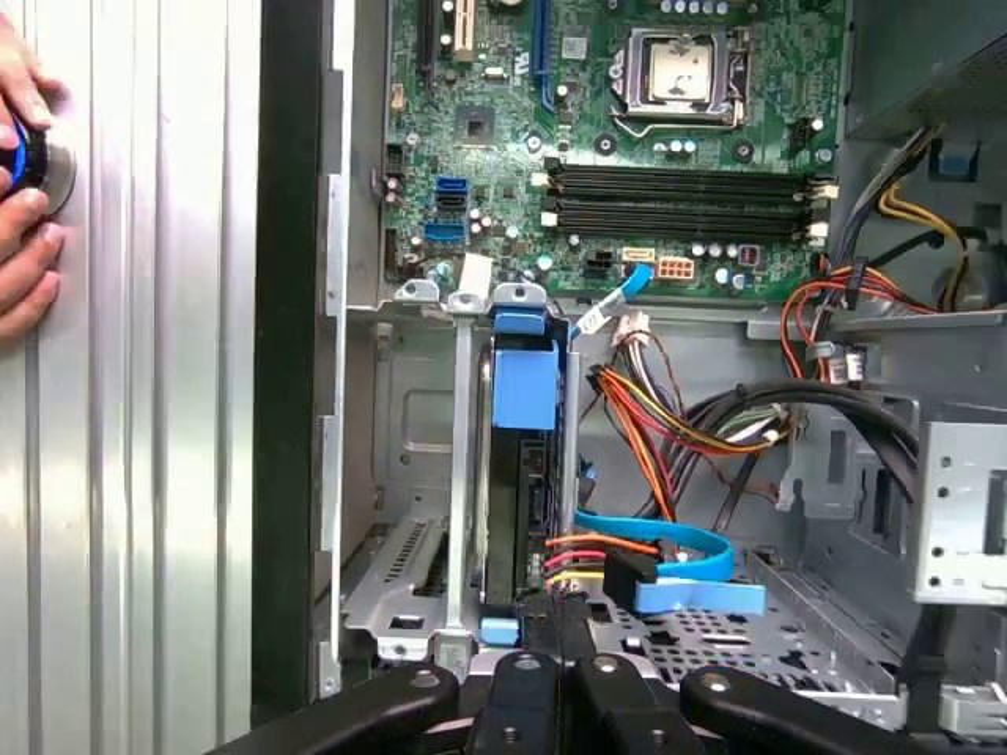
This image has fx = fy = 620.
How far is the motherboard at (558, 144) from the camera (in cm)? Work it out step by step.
Physical size ≈ 24.5 cm
Edge pixels: (387, 140), (833, 152)
Size in the image = √((833 − 387)² + (152 − 140)²) = 446 px
Distance from the camera = focal length × physical size ÷ size in the image = 620 × 24.5 ÷ 446 = 34.1 cm
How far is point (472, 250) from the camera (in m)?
0.346
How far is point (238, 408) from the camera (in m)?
0.376
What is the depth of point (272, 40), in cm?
18.7
